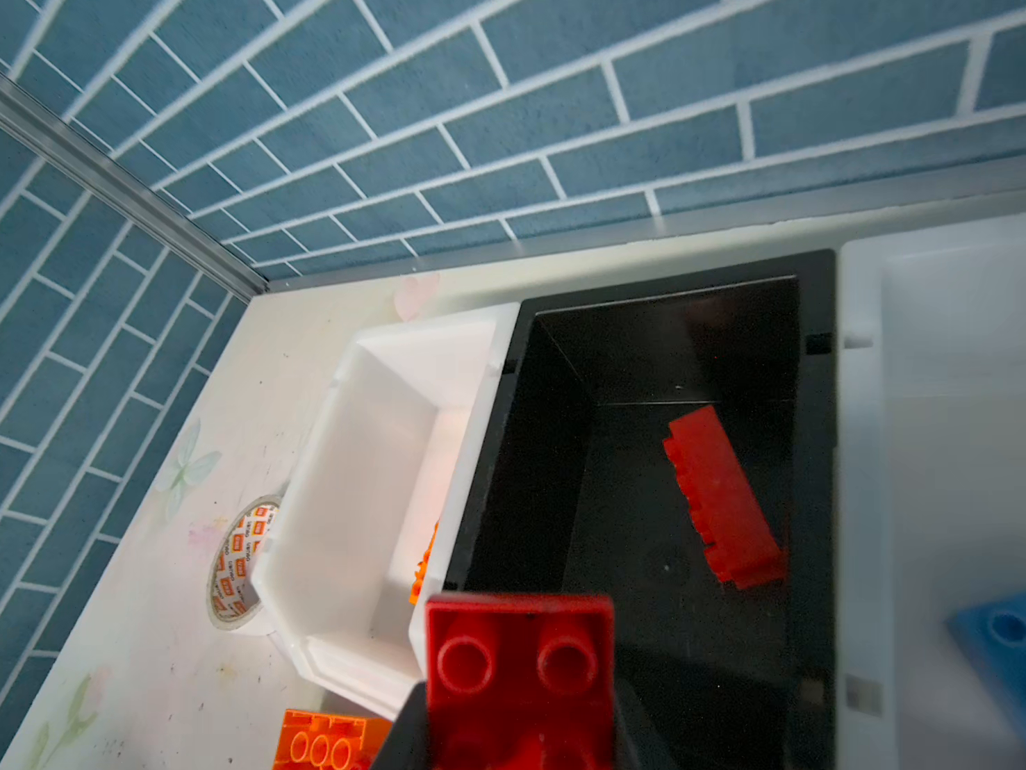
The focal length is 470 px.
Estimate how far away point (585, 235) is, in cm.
34.9
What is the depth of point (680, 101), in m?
0.251
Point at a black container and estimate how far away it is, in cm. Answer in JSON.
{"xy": [574, 522], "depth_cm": 23.7}
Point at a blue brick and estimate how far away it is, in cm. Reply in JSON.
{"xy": [444, 76], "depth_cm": 28.5}
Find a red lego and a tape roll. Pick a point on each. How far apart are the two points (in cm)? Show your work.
Red lego: at (519, 699), depth ≈ 7.7 cm
Tape roll: at (232, 598), depth ≈ 34.0 cm
Difference across the image ≈ 21.5 cm
Depth difference = 34.0 − 7.7 = 26.3 cm
Distance = √(difference across the image² + depth difference²) = √(21.5² + 26.3²) = 34.0 cm
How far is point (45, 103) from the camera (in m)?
0.448
